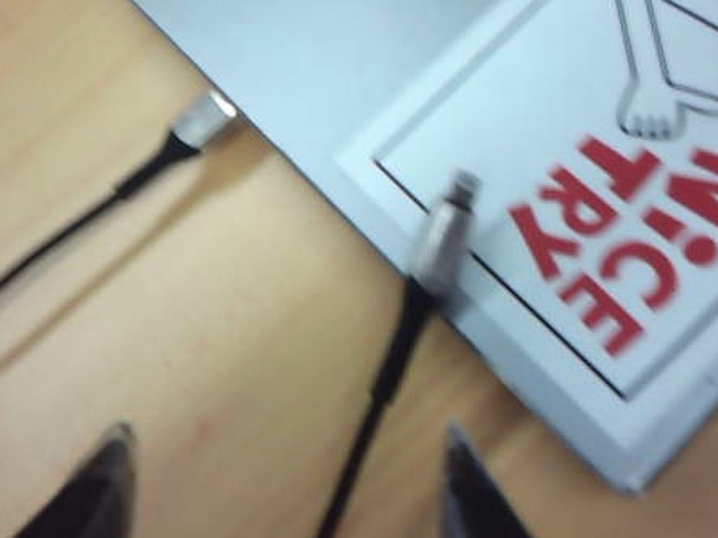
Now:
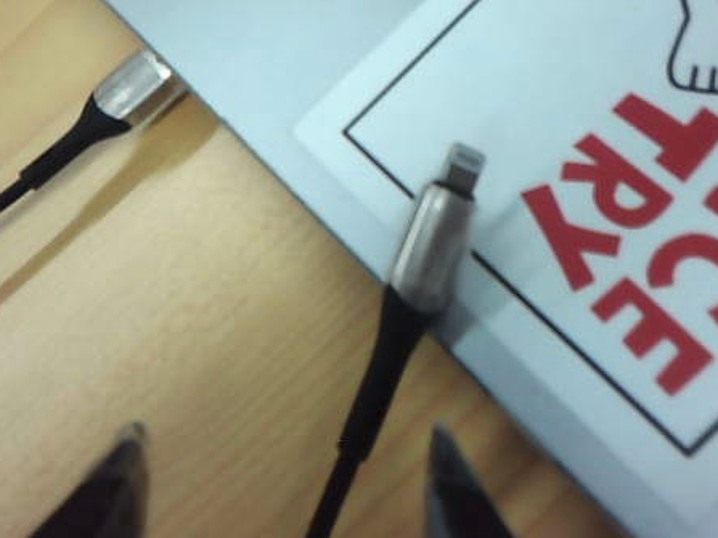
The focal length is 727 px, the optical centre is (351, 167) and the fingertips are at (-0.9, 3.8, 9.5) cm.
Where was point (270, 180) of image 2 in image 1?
[314, 197]
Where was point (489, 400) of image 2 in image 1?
[483, 363]
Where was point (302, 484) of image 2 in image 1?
[339, 434]
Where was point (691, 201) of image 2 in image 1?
[632, 217]
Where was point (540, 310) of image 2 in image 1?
[521, 296]
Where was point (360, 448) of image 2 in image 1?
[387, 395]
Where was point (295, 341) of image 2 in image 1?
[334, 322]
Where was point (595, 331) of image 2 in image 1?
[560, 311]
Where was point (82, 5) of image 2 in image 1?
[156, 50]
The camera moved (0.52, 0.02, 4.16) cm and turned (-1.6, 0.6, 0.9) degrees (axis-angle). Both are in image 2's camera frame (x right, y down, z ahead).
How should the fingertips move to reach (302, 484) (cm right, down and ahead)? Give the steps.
In image 1: (339, 434)
Lens distortion: small
Without the rotation = (339, 434) rotated by (1.6, -0.6, -0.9) degrees = (336, 411)
Shift in y = 411 - 484 = -73 px
Pixels from centre = 411 - 167 = 244 px
Depth = (focal length · move down - pixels from centre · move ahead) / shift = (727 · 0.02 - 244 · 4.16) / (-73) = (14.54 - 1015.04) / (-73) = -1000.5 / (-73) = 13.7 cm
Right of the camera = (x - centre x) · depth / focal length = (302 - 351) · 13.7 / 727 = -0.9 cm
Down from the camera = (y - centre y) · depth / focal length = (484 - 167) · 13.7 / 727 = 6.0 cm
From the fingertips = (right, down, depth) - fingertips = (-0.9, 6.0, 13.7) - (-0.9, 3.8, 9.5) = (0.0, 2.2, 4.2) cm
Between the fingers? no
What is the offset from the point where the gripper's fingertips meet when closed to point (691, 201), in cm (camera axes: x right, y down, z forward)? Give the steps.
In image 1: (632, 217)
Lens distortion: small
Without the rotation = (632, 217) rotated by (1.6, -0.6, -0.9) degrees = (623, 192)
Shift in x = 623 - 691 = -68 px
Pixels from centre = 623 - 351 = 272 px
Depth = (focal length · move right - pixels from centre · move ahead) / shift = (727 · 0.52 - 272 · 4.16) / (-68) = (378.04 - 1131.52) / (-68) = -753.48 / (-68) = 11.1 cm
Right of the camera = (x - centre x) · depth / focal length = (691 - 351) · 11.1 / 727 = 5.2 cm
Down from the camera = (y - centre y) · depth / focal length = (201 - 167) · 11.1 / 727 = 0.5 cm
From the fingertips = (right, down, depth) - fingertips = (5.2, 0.5, 11.1) - (-0.9, 3.8, 9.5) = (6.1, -3.3, 1.6) cm
Between the fingers? no
